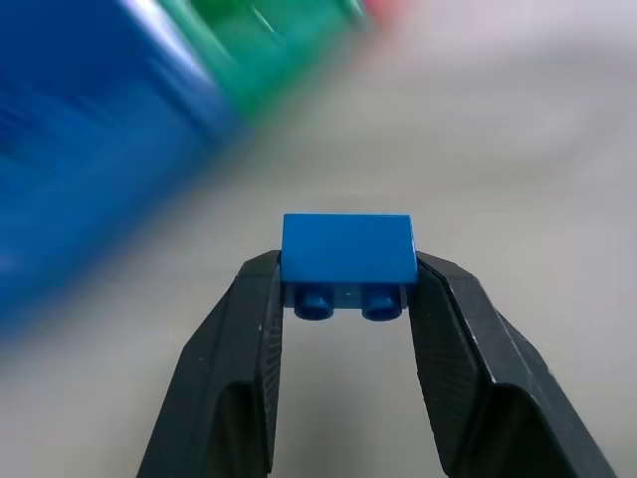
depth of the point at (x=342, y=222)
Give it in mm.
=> 96 mm
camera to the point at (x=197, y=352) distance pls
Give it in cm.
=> 6.5 cm
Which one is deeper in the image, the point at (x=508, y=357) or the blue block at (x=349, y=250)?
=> The blue block at (x=349, y=250)
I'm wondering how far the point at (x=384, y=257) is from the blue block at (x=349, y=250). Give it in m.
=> 0.008 m
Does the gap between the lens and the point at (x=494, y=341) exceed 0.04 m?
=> Yes
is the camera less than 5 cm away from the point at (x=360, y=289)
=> No
